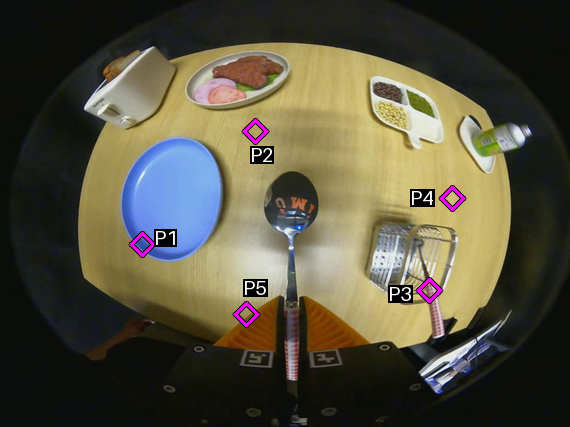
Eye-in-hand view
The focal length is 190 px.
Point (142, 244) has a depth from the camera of 25.4 cm.
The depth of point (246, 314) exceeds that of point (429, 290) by 13.2 cm.
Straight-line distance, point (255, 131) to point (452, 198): 34.6 cm.
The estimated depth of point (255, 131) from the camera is 26.7 cm.
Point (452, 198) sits 23.9 cm from the camera.
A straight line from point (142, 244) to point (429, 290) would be 38.7 cm long.
